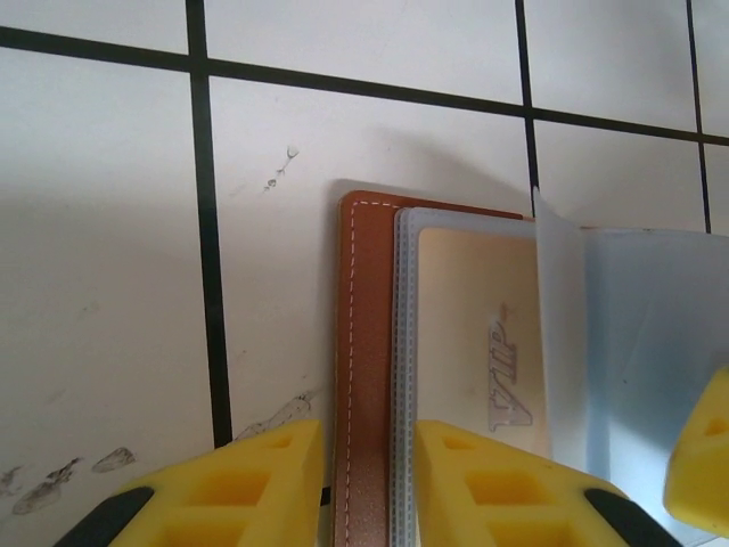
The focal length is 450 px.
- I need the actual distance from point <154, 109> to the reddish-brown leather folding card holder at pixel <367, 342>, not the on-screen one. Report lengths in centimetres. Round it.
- 7 cm
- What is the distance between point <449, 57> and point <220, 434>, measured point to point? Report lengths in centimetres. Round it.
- 12 cm
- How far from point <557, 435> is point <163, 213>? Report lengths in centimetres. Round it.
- 11 cm
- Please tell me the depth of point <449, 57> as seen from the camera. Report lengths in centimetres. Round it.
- 13 cm
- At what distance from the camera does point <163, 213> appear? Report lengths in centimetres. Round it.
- 9 cm
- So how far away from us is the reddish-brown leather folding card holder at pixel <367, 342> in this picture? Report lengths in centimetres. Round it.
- 10 cm
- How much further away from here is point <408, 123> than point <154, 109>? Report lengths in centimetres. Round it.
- 3 cm
